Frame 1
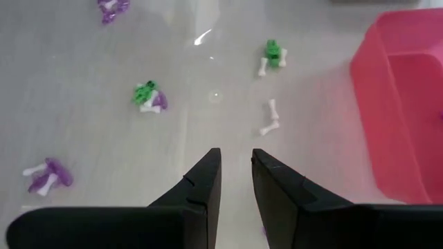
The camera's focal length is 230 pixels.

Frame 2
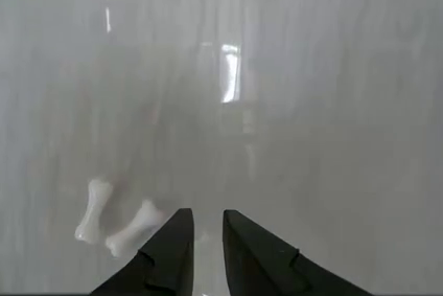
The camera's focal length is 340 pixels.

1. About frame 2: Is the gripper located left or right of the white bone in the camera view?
right
